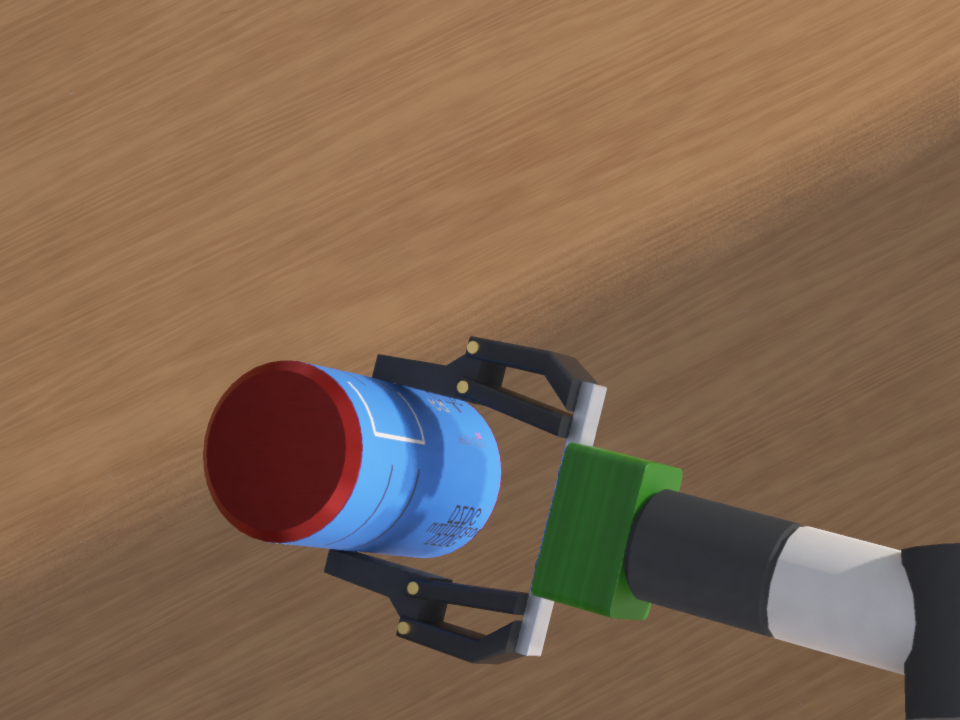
Looking at point [694, 563] and point [209, 122], the camera sits closer to point [694, 563].
Measured from the camera, the can at [349, 462] is 99 centimetres away.
The range from the camera to point [785, 278] is 210 centimetres.
